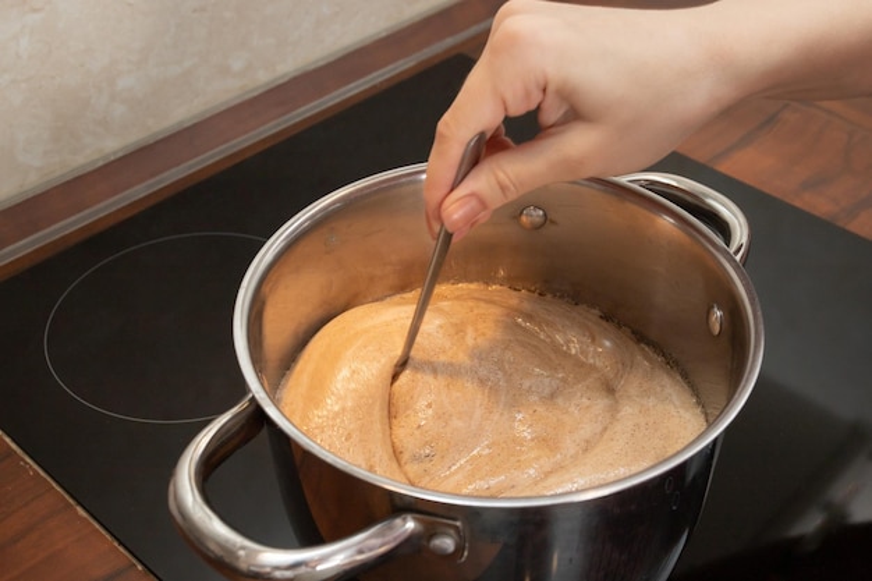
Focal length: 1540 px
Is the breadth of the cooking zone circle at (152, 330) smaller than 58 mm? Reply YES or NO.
NO.
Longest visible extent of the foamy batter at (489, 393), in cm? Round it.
I'd guess 19 cm.
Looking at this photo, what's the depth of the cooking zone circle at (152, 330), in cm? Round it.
82 cm, roughly.
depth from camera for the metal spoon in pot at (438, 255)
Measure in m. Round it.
Its depth is about 0.67 m.
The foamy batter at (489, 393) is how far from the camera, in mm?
Its depth is about 711 mm.
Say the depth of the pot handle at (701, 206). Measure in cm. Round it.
Approximately 73 cm.
